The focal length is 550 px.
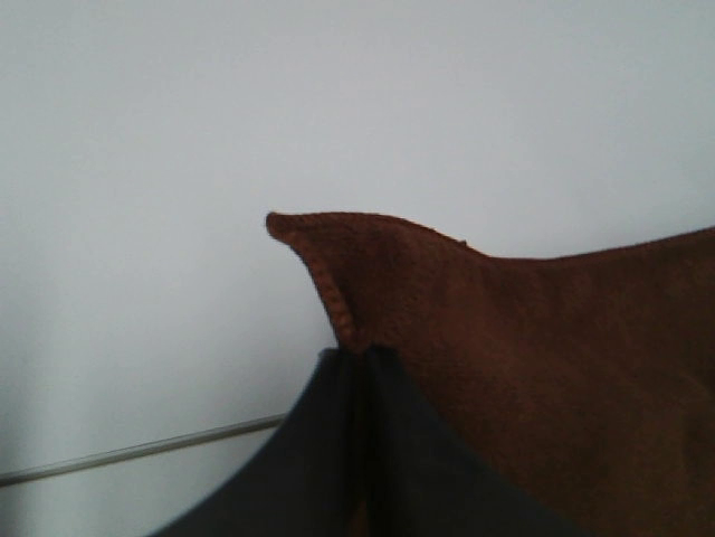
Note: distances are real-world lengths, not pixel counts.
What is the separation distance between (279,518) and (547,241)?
26.4cm

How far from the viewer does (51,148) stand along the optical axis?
309 millimetres

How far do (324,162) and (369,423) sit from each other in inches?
9.23

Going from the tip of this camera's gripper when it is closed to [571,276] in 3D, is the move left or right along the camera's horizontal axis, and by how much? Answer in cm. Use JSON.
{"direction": "right", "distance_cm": 10.8}

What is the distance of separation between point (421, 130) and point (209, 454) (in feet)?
0.758

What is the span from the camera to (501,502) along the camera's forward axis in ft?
0.214

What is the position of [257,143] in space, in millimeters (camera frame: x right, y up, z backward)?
(-58, 60, -329)

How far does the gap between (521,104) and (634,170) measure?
86 millimetres

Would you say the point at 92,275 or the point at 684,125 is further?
the point at 684,125

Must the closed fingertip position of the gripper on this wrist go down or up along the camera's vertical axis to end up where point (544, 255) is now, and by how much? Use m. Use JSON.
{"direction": "up", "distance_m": 0.026}

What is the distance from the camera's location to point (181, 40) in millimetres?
397

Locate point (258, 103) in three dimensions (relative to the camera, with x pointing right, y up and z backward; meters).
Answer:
(-0.062, 0.090, -0.357)

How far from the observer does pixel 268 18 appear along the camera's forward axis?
1.412 ft

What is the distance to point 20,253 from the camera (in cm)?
26.1

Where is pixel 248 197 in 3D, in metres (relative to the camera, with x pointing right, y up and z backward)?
(-0.058, 0.025, -0.299)

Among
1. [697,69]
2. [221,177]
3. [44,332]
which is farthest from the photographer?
[697,69]

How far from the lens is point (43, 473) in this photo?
0.200 metres

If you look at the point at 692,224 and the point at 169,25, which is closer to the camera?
the point at 692,224

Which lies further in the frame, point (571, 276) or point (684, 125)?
point (684, 125)

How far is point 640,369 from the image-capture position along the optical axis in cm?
24.9

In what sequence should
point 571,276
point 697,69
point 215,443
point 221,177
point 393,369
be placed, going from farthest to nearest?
point 697,69 > point 221,177 > point 571,276 > point 215,443 > point 393,369

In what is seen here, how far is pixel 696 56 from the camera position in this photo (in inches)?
17.77

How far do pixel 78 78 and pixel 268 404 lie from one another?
10.07 inches

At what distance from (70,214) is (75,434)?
0.384 feet

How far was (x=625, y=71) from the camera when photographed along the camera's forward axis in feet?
1.393

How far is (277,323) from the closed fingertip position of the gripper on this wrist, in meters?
0.133

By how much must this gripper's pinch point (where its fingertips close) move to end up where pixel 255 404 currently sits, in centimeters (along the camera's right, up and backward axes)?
(-4.0, -3.3, -10.3)
